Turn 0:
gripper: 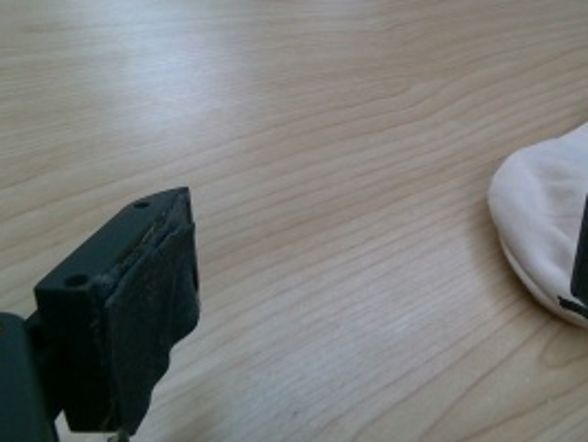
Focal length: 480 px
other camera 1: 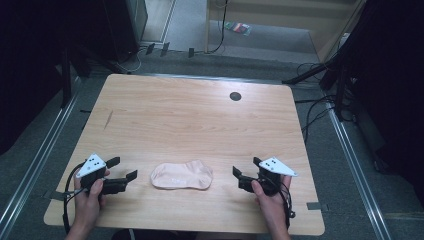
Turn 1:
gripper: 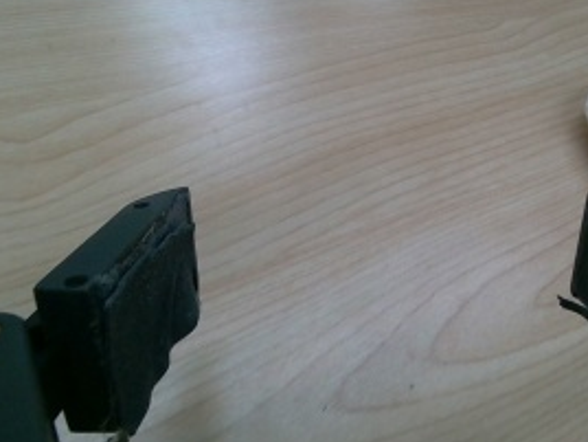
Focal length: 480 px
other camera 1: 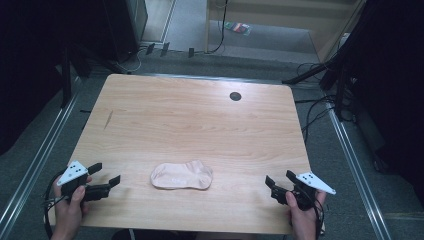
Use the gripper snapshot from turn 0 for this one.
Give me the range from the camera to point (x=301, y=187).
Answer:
about 176 mm
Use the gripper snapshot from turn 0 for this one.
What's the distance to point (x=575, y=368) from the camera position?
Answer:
about 140 mm
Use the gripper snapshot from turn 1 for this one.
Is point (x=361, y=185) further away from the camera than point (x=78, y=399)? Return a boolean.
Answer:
true
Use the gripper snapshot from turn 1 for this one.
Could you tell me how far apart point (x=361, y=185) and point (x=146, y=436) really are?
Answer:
about 96 mm
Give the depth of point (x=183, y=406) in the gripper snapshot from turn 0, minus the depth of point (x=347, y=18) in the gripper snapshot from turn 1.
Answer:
-100 mm
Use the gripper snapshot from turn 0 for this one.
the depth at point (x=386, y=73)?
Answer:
about 231 mm
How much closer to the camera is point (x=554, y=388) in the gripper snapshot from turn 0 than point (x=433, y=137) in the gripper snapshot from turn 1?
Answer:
42 mm
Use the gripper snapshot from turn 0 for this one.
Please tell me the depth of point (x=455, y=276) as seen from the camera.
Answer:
about 157 mm
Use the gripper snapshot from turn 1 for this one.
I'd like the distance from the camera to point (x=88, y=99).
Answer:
about 176 mm
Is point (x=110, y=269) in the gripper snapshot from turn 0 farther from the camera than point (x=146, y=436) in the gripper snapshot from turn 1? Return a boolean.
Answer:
false
